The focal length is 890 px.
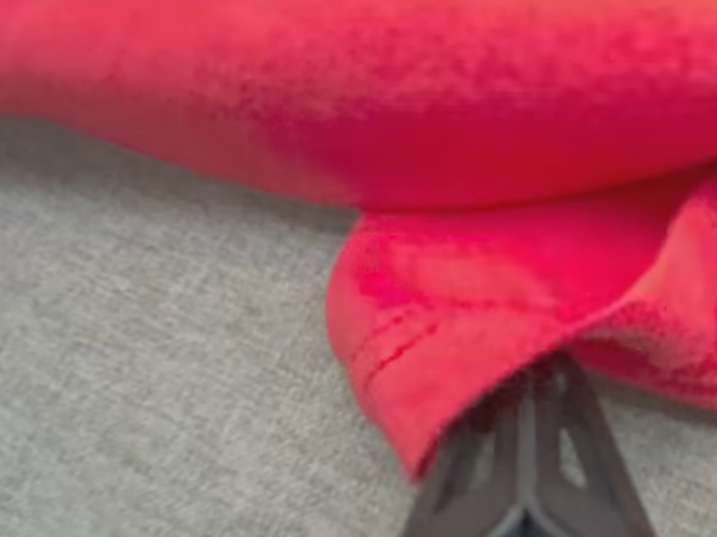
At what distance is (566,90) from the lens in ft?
0.319

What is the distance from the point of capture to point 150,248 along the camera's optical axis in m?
0.147

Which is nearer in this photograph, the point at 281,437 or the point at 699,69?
the point at 699,69

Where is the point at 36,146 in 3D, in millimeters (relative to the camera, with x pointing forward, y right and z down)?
(165, -55, -21)

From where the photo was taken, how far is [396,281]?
11.4cm

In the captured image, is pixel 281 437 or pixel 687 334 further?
pixel 281 437

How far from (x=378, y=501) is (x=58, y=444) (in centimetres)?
5.1

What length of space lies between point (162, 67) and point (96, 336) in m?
0.047

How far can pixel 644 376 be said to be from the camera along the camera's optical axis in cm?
10.2

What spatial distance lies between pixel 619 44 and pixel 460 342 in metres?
0.037

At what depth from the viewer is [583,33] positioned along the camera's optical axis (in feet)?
0.311

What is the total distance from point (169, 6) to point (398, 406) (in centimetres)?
5.9

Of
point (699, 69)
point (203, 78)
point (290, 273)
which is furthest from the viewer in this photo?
point (290, 273)

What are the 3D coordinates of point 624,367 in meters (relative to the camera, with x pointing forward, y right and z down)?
(0.101, 0.031, 0.012)

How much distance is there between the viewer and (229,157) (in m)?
0.127

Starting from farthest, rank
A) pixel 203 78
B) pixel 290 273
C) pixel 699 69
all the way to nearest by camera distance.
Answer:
1. pixel 290 273
2. pixel 203 78
3. pixel 699 69

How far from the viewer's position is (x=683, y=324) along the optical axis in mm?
92

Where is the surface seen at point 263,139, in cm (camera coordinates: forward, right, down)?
(11.8, -1.2, -1.7)

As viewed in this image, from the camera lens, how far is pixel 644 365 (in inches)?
3.96

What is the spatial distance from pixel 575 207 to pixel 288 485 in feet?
0.177

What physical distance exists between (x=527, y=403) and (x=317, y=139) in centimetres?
4.4

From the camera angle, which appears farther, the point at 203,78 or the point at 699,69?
the point at 203,78

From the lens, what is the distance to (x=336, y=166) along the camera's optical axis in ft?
0.388
